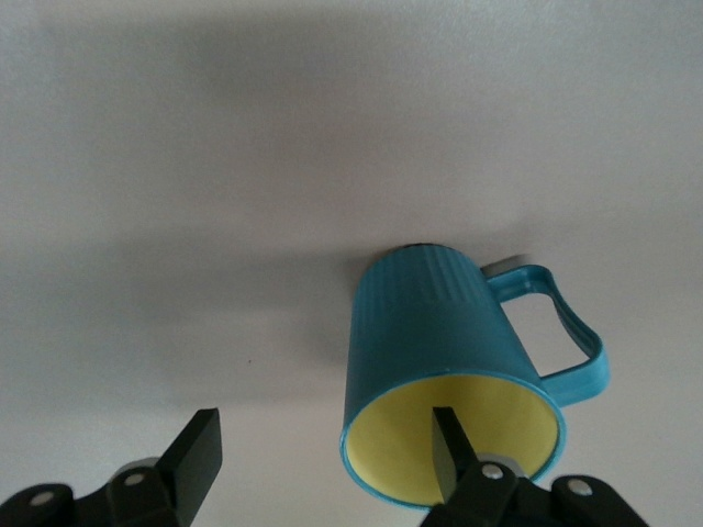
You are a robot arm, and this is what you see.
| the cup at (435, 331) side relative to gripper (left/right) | Right. |
